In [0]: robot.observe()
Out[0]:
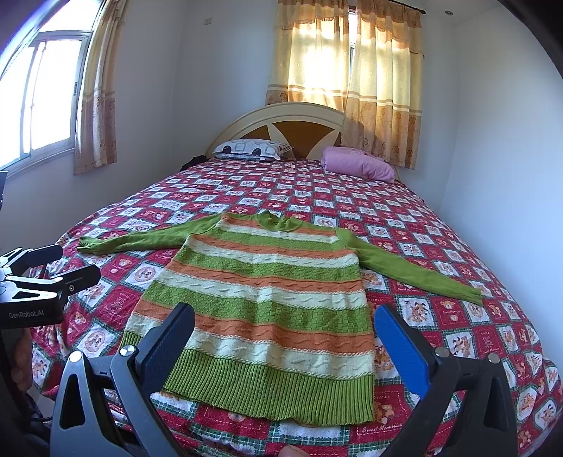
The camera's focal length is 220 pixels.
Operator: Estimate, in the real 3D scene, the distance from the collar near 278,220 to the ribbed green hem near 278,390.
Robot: Approximately 51.6 cm.
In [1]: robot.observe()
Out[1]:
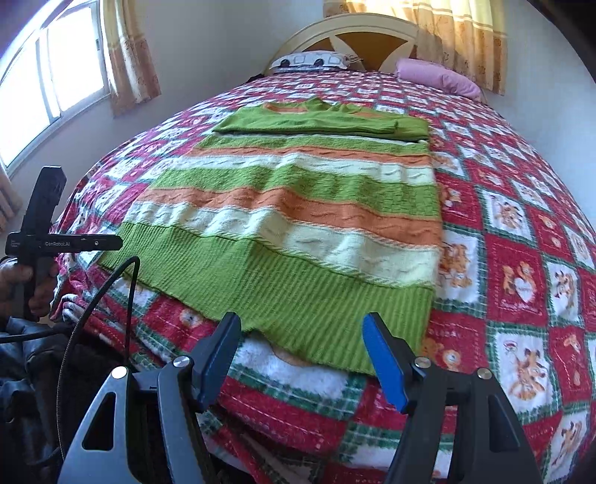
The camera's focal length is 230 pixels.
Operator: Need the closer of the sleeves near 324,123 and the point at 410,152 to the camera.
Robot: The point at 410,152.
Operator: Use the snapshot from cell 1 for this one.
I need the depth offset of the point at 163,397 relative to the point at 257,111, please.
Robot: Approximately -40.9 cm.
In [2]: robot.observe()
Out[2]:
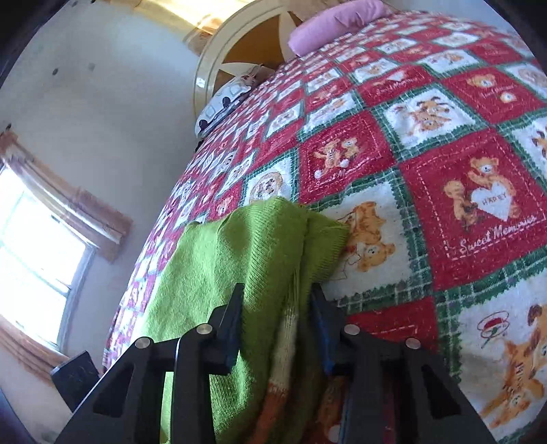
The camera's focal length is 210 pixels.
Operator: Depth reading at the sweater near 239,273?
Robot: Approximately 12.9 cm.
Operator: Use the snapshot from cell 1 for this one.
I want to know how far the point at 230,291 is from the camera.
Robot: Approximately 17.3 cm.
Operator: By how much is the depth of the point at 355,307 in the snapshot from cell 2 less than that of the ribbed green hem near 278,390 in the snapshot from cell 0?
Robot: 13.1 cm.
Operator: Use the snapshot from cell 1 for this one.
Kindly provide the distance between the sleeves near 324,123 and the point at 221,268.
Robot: Approximately 31.0 cm.
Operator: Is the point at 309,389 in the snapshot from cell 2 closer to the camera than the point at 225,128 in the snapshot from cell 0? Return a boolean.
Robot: True
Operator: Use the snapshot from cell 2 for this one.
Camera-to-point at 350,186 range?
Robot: Approximately 14.6 cm.
